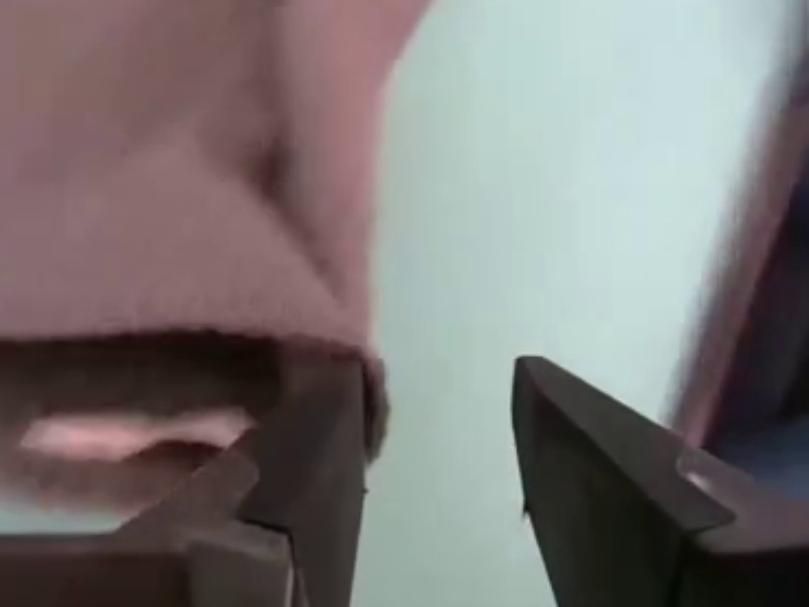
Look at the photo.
**Is the target, the towel at <27, 71>, left or right of where the fingers are?**
left

**How far ahead along the tool axis is the towel at <27, 71> from the TCP?**
0.113 m

**In the wrist cam view, is the towel at <27, 71> up or down from where the gripper points, and by how much?**
up 0.039 m

